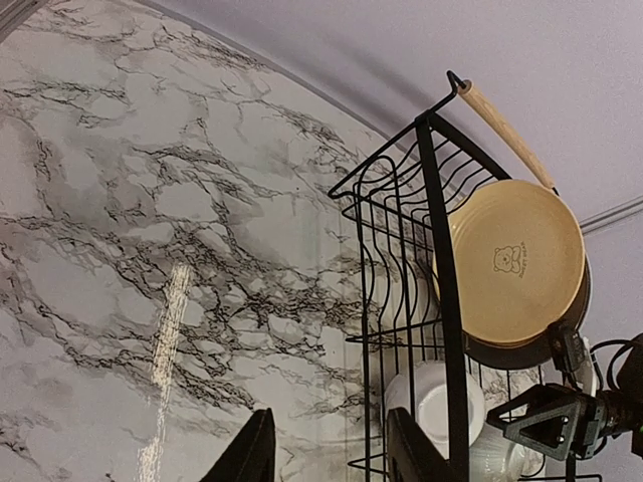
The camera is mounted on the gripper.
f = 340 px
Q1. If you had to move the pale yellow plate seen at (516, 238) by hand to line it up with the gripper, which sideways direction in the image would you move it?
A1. left

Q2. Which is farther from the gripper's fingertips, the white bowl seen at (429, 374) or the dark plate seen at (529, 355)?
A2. the dark plate

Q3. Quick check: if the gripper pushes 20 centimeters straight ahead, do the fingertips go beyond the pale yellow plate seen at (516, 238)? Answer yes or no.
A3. no

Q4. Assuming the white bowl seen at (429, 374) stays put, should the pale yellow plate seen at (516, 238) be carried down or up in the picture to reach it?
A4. down

